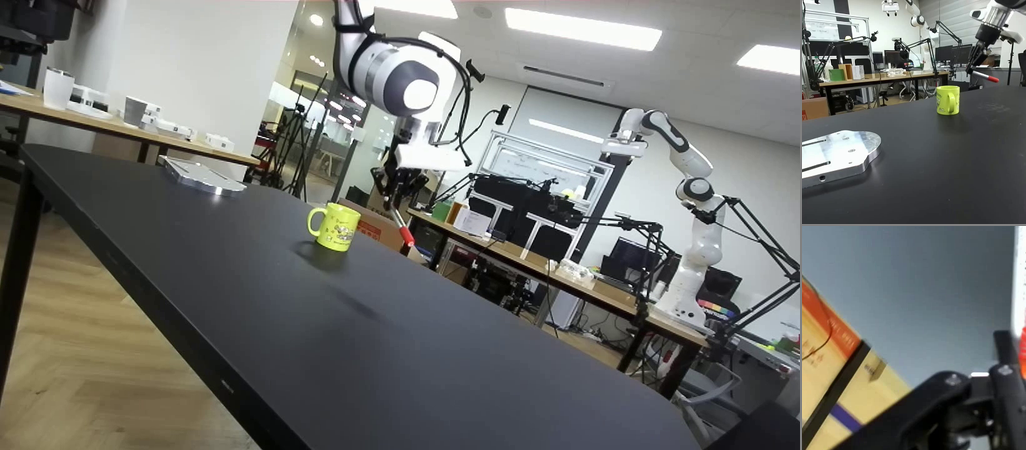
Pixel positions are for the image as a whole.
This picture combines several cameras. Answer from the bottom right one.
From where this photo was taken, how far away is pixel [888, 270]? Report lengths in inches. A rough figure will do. 14 inches.
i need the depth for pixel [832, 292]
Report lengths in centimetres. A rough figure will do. 41 centimetres.
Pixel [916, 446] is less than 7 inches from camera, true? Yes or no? Yes.
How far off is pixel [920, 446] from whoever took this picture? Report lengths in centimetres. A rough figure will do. 10 centimetres.
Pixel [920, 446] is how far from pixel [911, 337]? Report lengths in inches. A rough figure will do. 12 inches.
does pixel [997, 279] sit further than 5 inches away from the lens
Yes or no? Yes.
